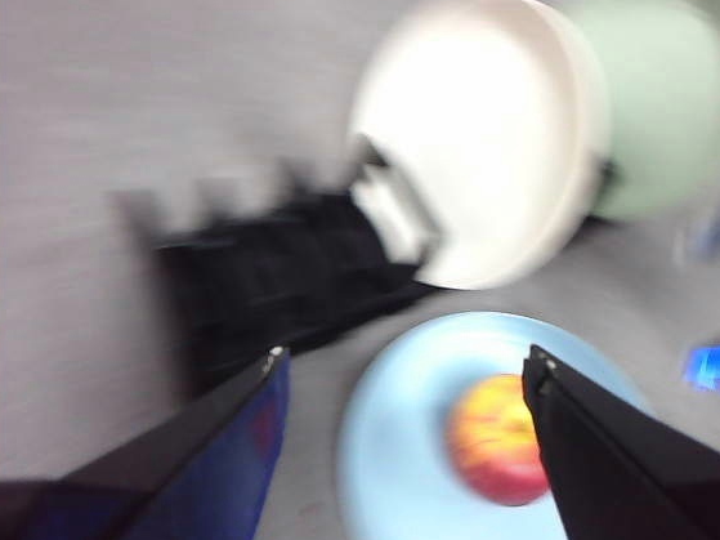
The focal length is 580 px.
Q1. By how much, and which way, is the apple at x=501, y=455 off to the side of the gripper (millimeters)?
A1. Probably 14 millimeters right.

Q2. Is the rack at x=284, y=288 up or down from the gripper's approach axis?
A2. It's down.

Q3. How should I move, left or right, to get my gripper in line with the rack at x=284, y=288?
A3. Left!

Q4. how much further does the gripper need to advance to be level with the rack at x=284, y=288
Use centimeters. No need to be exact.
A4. About 26 centimeters.

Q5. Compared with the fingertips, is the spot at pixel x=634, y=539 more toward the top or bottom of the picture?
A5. The spot at pixel x=634, y=539 is nearer the bottom of the picture than the fingertips.

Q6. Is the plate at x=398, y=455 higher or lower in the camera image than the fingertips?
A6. In the camera image, the plate at x=398, y=455 appears lower than the fingertips.

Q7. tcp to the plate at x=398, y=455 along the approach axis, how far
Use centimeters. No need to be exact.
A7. 18 centimeters forward.

